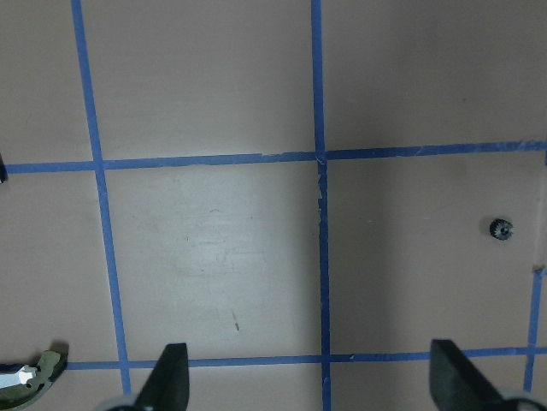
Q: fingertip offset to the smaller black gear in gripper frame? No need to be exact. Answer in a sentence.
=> Head 23cm right, 0cm up and 27cm forward.
